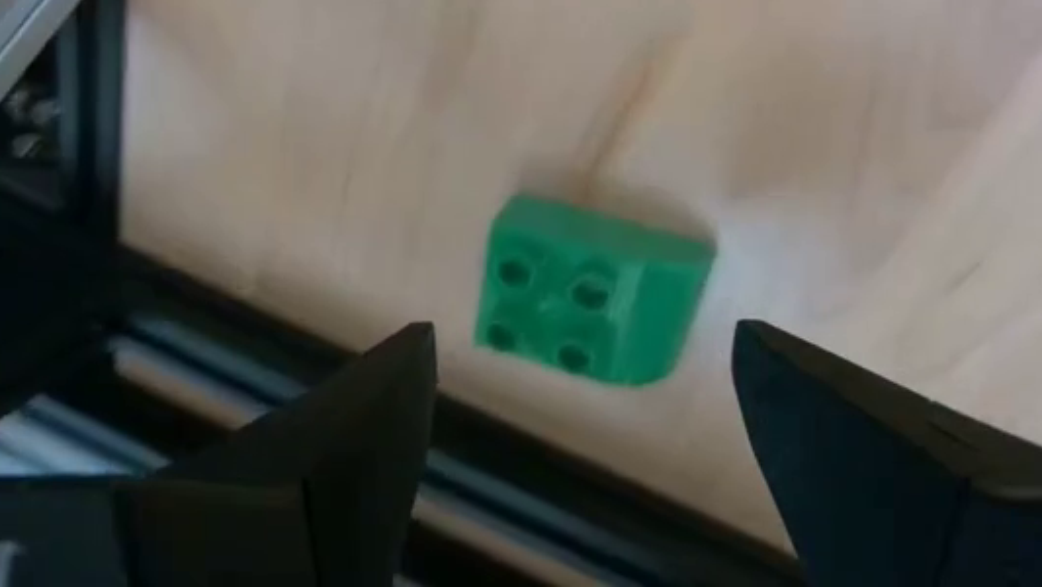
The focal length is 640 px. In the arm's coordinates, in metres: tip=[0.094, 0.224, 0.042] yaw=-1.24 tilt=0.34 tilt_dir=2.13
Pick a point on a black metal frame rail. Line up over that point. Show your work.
Black metal frame rail: pixel (94, 98)
Going straight down, the gripper lands at: (605, 289)
Offset right in the picture ≈ -0.137 m
Offset up in the picture ≈ 0.027 m
Picture right, in the arm's axes = (cos(yaw), sin(yaw)) = (cos(-1.24), sin(-1.24)) = (0.325, -0.946)
Picture up, in the arm's axes = (-sin(yaw), cos(yaw)) = (0.946, 0.325)
Move = offset right × picture right + offset up × picture up = -0.137 × (0.325, -0.946) + 0.027 × (0.946, 0.325) = (-0.019, 0.138) m
Goal = tip + move = (0.094, 0.224) + (-0.019, 0.138) = (0.075, 0.362) m
Distance to move = √((-0.019)² + 0.138²) = 0.139 m
Already lined up (within 0.02 m)? 0.139 ≥ 0.02, so no
